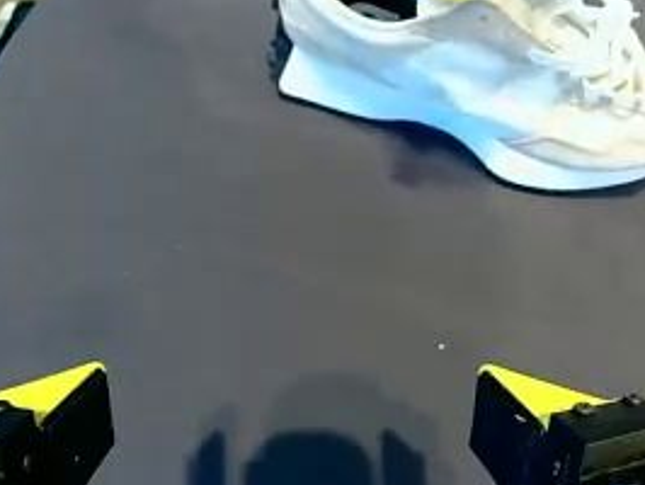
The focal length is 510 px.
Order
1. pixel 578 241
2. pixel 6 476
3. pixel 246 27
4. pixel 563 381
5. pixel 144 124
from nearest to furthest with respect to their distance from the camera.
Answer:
1. pixel 6 476
2. pixel 563 381
3. pixel 578 241
4. pixel 144 124
5. pixel 246 27

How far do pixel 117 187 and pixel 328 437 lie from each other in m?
0.204

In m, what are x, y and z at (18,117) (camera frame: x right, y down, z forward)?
(-0.237, -0.093, 0.338)

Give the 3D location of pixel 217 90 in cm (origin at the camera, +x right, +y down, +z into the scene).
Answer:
(-7.3, -10.5, 33.8)

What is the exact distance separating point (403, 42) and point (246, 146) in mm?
125

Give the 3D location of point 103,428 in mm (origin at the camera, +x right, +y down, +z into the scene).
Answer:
(-52, 46, 110)

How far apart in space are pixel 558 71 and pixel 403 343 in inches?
6.93

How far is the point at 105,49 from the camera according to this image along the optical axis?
1.170ft

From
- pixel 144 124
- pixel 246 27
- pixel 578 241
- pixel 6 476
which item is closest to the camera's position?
pixel 6 476

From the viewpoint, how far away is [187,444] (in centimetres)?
26.3

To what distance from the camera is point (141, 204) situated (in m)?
0.311

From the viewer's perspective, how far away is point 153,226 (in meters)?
0.307

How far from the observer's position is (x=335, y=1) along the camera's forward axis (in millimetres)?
253

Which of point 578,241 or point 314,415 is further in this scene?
point 578,241

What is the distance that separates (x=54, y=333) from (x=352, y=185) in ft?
0.686

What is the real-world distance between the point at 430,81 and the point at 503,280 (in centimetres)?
12.3

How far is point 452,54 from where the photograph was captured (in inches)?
9.89

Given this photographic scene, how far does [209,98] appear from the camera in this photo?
0.336 metres

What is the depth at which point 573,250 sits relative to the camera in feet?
0.955

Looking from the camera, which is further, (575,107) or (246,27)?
(246,27)

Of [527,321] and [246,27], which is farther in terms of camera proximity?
[246,27]

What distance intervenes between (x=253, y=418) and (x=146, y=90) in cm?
23.6

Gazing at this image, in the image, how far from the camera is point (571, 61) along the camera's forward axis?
24.7 cm
